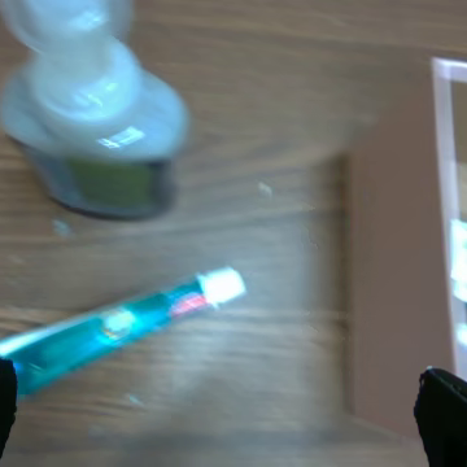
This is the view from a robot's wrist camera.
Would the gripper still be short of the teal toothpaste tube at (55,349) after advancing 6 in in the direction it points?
no
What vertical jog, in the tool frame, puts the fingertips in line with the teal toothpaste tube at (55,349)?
3.6 in down
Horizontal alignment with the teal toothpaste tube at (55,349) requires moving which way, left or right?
left
